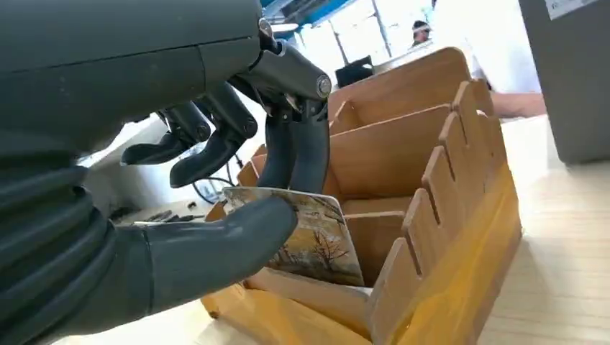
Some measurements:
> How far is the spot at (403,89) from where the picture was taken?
roughly 230 mm
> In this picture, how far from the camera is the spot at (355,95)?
roughly 255 mm
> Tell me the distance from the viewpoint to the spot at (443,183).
roughly 135 mm
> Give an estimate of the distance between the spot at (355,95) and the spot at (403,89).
roughly 41 mm
